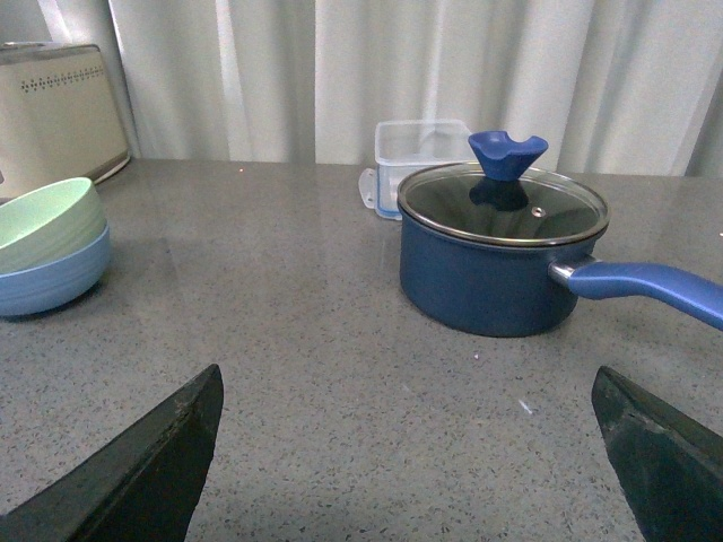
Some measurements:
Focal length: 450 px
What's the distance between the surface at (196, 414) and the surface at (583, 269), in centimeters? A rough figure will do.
28
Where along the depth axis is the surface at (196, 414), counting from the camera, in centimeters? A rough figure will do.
8
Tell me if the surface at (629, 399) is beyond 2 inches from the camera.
yes
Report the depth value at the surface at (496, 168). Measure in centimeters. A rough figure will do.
34
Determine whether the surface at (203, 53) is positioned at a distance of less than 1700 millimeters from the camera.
yes
